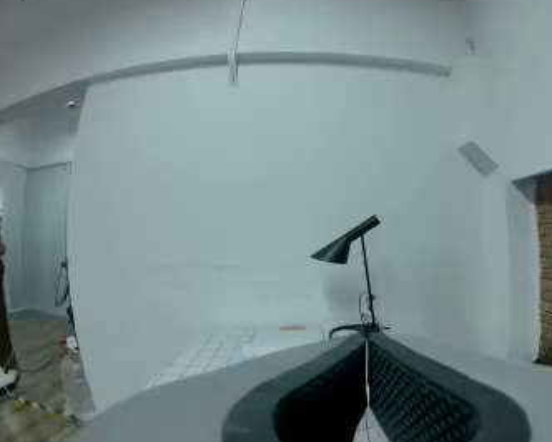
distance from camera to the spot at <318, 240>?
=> Its depth is about 47.2 in.
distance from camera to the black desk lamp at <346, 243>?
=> Its depth is about 38.7 in.
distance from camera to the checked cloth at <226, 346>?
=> Its depth is about 39.5 in.
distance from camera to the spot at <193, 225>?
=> Its depth is about 51.4 in.
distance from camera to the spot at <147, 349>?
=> Its depth is about 51.4 in.
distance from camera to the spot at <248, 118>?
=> Its depth is about 51.2 in.
